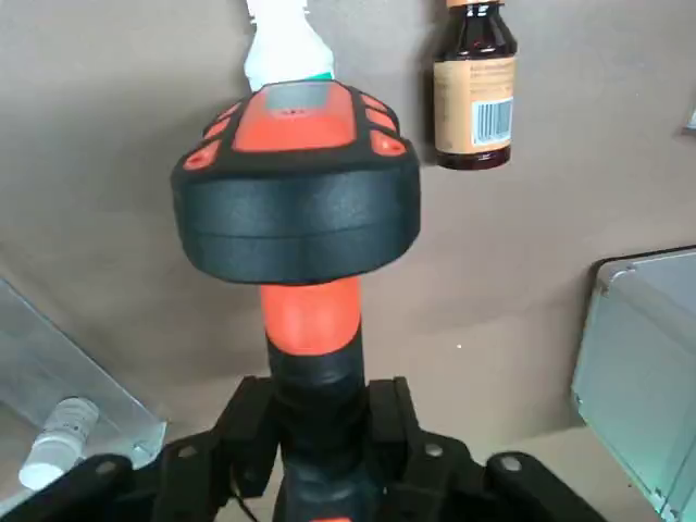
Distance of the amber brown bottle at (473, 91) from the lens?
About 8.6 in.
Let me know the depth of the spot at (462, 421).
About 15.7 in.
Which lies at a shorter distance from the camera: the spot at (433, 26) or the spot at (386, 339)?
The spot at (433, 26).
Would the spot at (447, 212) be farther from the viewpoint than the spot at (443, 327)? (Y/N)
N.
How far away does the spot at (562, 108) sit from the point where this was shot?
About 10.6 in.
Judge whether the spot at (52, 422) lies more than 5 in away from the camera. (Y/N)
Y.
